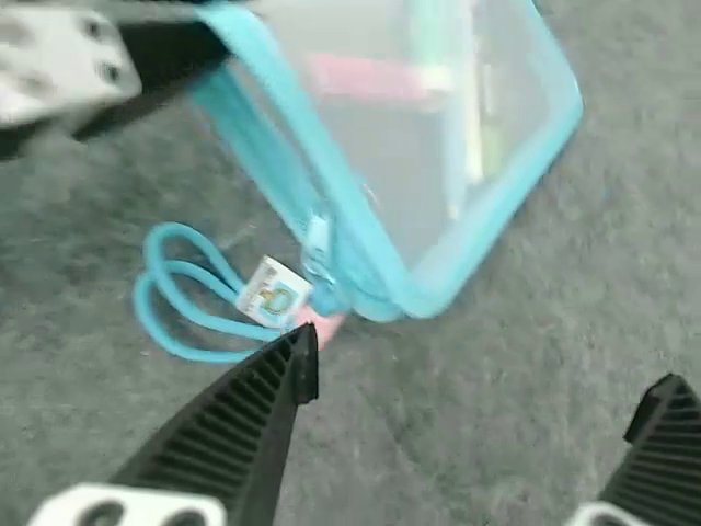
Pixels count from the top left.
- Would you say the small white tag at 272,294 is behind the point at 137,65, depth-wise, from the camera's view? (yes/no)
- Yes.
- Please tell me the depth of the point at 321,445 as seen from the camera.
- Relative to the camera, the point at 321,445 sits at a depth of 24.0 cm.
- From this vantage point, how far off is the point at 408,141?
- The point at 408,141 has a depth from the camera of 24.3 cm.
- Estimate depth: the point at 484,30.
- The point at 484,30 has a depth from the camera of 28.1 cm.
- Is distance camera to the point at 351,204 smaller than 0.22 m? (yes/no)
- Yes.
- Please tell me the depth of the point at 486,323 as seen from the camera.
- The point at 486,323 is at a depth of 27.1 cm.
